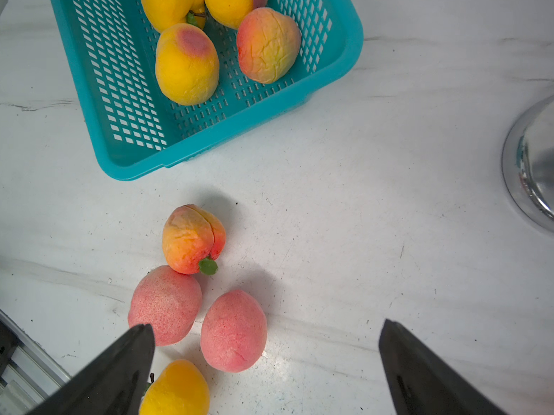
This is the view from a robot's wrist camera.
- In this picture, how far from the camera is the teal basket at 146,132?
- 11.4 inches
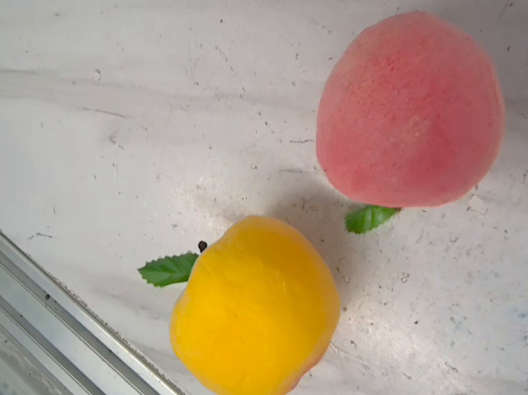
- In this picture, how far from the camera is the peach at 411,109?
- 6.2 inches
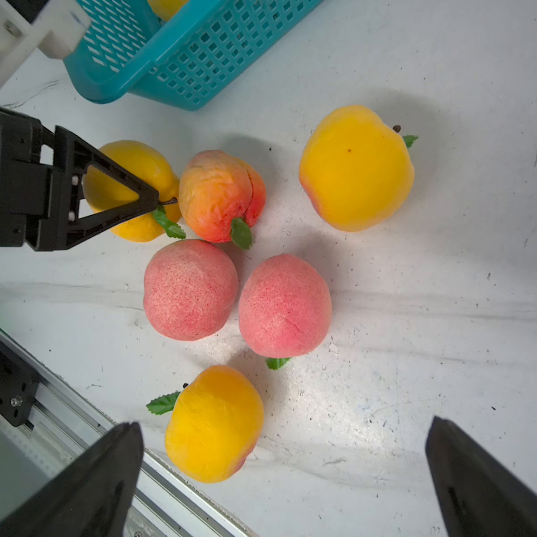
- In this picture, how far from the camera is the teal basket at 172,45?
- 7.6 inches
